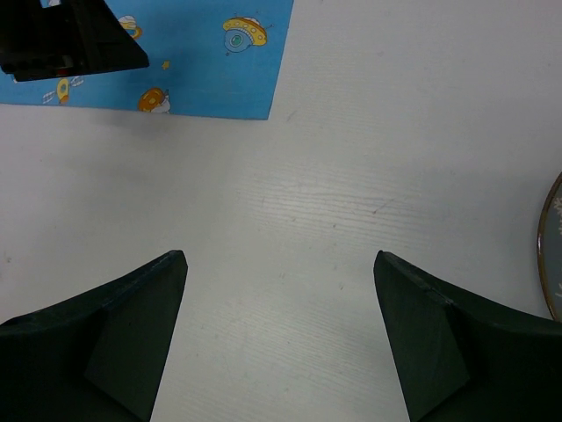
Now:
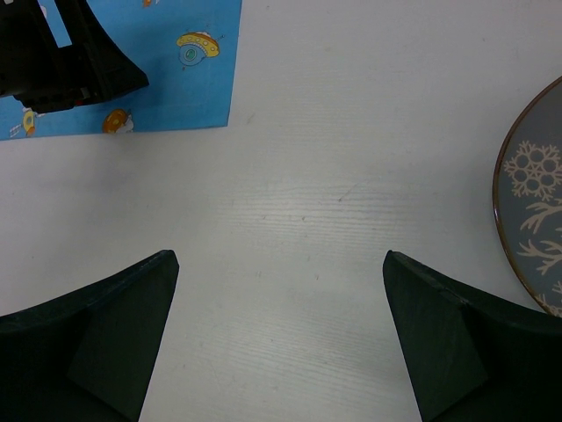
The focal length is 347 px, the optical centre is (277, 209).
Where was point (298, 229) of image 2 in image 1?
[328, 236]
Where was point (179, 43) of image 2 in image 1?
[225, 27]
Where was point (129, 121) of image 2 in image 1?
[166, 102]
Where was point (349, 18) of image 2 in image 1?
[408, 24]
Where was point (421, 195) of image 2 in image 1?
[460, 219]
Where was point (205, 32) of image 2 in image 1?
[253, 19]
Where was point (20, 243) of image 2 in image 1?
[45, 210]
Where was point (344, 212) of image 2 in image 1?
[378, 225]
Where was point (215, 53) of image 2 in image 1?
[262, 42]
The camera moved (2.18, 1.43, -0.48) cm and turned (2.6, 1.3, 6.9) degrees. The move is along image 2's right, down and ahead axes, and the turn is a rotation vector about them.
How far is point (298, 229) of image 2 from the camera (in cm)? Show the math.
In image 1: (328, 236)
Lens distortion: small
Corrected for the turn = (328, 236) rotated by (-2.6, -1.3, -6.9) degrees = (324, 246)
Parallax in x = 324 - 298 = 26 px
Pixels from centre = 324 - 277 = 47 px
Depth = (focal length * move right - pixels from centre * move ahead) / parallax = (347 * 2.18 - 47 * (-0.48)) / 26 = (756.46 - (-22.56)) / 26 = 779.02 / 26 = 30.0 cm
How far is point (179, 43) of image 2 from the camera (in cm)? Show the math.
In image 1: (225, 27)
Lens distortion: small
Corrected for the turn = (225, 27) rotated by (-2.6, -1.3, -6.9) degrees = (198, 54)
Parallax in x = 198 - 179 = 19 px
Pixels from centre = 198 - 277 = -79 px
Depth = (focal length * move right - pixels from centre * move ahead) / parallax = (347 * 2.18 - (-79) * (-0.48)) / 19 = (756.46 - 37.92) / 19 = 718.54 / 19 = 37.8 cm
